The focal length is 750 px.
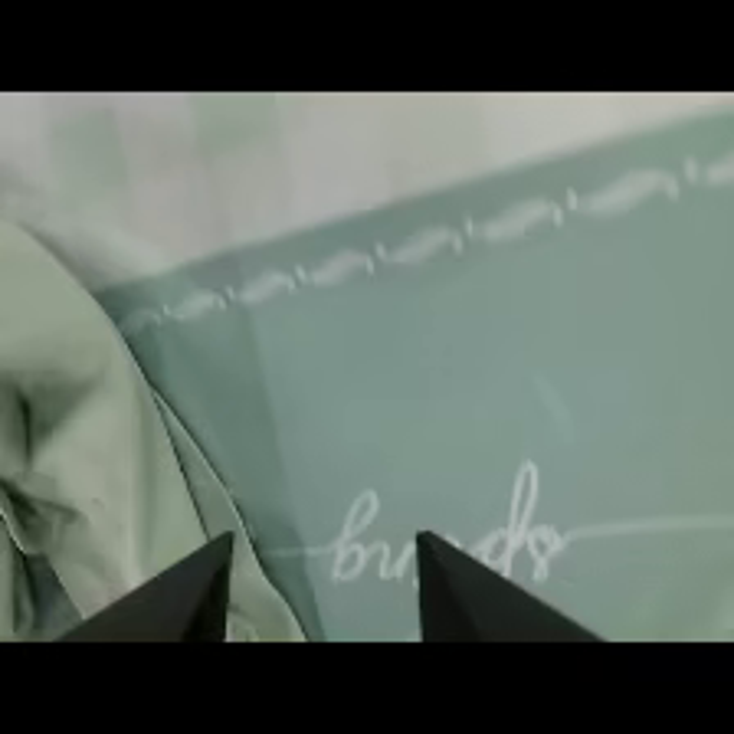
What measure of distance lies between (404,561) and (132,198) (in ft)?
0.65

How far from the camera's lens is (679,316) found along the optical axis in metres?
0.24

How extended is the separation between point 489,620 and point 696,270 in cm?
15.4

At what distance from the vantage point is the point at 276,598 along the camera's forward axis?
33.5 cm

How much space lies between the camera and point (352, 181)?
0.29 meters

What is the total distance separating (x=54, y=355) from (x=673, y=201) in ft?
0.88

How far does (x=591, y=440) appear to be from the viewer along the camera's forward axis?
26.0 centimetres

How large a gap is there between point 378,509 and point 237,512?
6.9 centimetres

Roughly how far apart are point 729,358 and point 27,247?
0.30m

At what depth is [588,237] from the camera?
0.824 ft

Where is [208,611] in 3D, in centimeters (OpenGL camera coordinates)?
(-2.4, -4.4, -16.2)

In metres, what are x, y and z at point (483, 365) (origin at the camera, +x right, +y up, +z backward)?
(0.060, 0.015, -0.273)

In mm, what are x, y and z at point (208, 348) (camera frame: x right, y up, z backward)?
(-49, 26, -330)

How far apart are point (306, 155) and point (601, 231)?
0.12 metres

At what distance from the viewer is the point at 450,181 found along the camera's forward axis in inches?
10.62

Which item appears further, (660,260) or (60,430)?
(60,430)

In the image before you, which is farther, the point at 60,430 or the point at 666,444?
the point at 60,430

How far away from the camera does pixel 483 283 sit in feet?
0.88

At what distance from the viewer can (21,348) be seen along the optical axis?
36.0 centimetres

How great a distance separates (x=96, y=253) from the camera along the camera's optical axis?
35.2 centimetres
